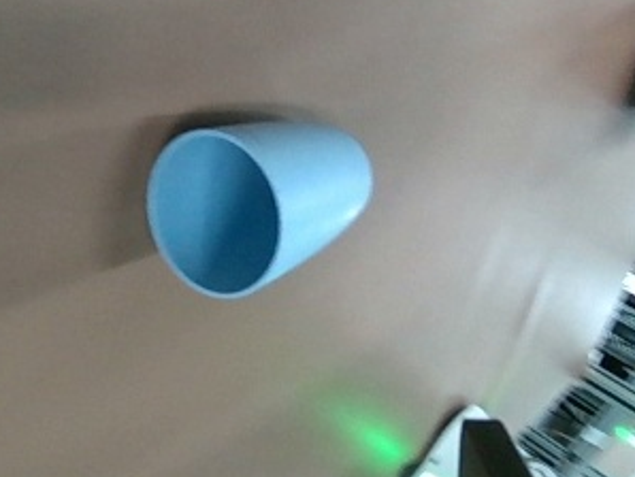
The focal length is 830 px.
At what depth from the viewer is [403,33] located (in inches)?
20.03

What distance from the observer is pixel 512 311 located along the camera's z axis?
102.2 cm

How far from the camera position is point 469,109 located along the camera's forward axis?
2.109 feet

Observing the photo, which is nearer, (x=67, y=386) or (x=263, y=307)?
(x=67, y=386)

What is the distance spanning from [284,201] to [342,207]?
0.197 feet

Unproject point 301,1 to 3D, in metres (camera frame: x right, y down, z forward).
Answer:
(-0.008, -0.122, 0.413)

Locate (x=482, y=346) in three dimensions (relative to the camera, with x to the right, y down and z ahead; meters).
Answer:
(0.190, 0.123, 0.989)

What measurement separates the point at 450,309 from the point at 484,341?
0.174 m

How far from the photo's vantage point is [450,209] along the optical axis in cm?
70.9

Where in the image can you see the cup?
(258, 209)

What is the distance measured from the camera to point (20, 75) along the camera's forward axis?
30.0 centimetres

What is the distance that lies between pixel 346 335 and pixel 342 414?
0.105m

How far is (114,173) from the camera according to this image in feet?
1.202

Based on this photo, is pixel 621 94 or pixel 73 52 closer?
pixel 73 52

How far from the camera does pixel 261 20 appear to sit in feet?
1.293

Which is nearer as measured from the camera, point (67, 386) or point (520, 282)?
point (67, 386)

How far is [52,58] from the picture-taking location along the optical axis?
1.010 ft

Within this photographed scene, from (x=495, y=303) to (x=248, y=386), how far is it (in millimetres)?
452
